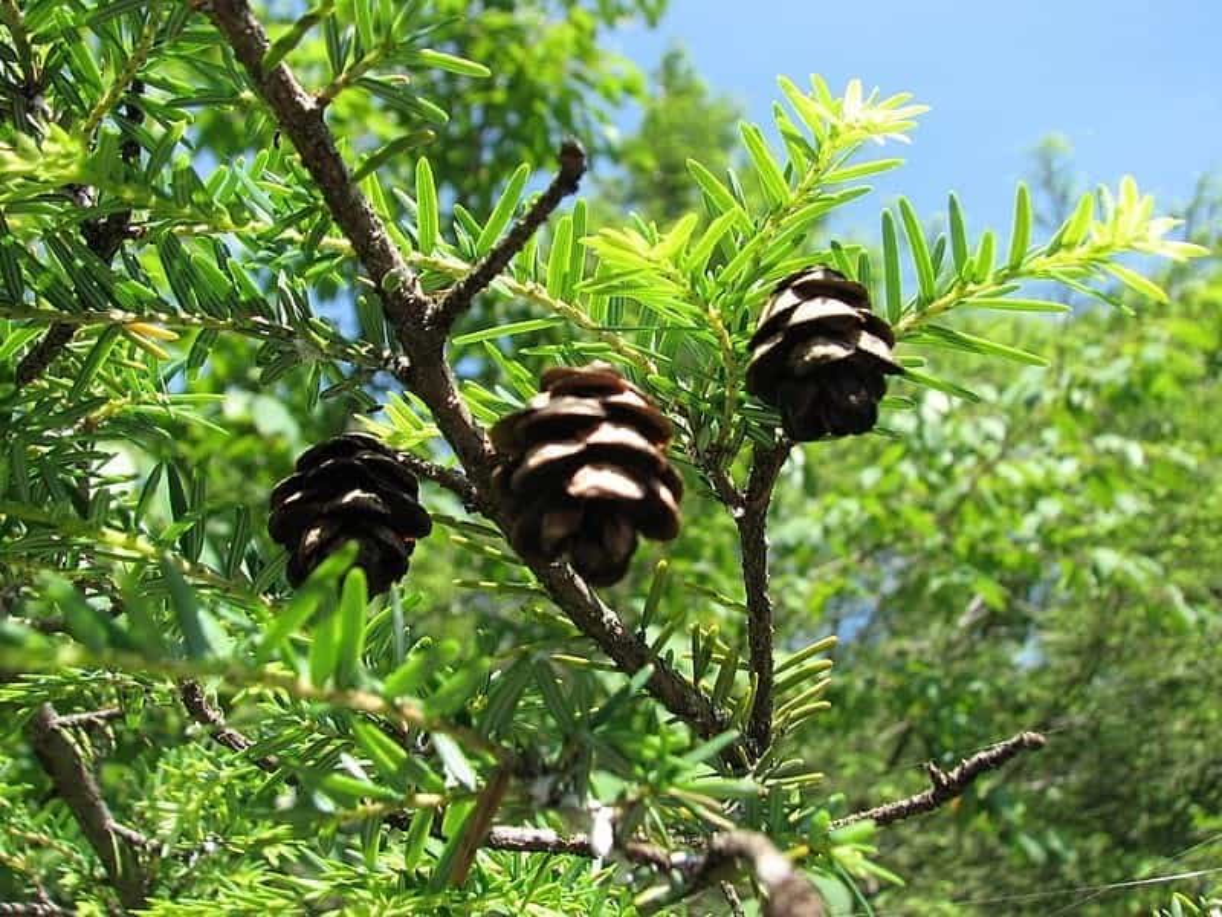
Of the forked branch at pixel (947, 781) and the green leaf at pixel (352, 628), the shallower in depth is the green leaf.
Measured across, the pine cone at pixel (587, 473) comes to 1.8 centimetres.
The camera is separated from the tree branch at pixel (759, 586) by 16.8 centimetres.
